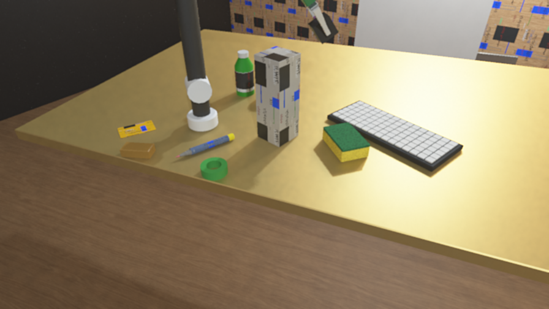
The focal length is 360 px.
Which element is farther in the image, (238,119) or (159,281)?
(159,281)

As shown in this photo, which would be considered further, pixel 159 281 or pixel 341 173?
pixel 159 281

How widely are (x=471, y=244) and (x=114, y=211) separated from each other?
1748mm

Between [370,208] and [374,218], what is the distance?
27 mm

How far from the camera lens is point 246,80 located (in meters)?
1.039

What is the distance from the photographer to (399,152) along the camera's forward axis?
0.812 metres

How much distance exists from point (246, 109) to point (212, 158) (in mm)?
264

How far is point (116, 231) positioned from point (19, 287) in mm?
431

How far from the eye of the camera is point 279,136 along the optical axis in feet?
2.732

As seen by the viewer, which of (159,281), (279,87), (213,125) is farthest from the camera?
(159,281)

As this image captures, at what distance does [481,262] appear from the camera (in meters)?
0.601

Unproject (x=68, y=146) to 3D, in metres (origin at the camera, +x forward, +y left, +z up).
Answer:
(0.879, 0.498, 0.019)

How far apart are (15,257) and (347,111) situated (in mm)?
1656

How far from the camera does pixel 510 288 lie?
1.506 meters

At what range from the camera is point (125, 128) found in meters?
0.927

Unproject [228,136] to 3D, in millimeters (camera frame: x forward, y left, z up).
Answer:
(864, 110, 43)

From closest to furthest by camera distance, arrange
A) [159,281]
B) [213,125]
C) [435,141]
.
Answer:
[435,141]
[213,125]
[159,281]

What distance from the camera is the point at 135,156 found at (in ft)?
2.683

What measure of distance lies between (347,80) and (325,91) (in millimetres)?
110

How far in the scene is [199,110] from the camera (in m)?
0.890

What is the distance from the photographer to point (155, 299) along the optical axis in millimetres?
1482

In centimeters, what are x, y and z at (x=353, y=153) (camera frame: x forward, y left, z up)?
(79.4, -17.3, 0.2)

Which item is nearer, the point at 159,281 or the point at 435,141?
the point at 435,141
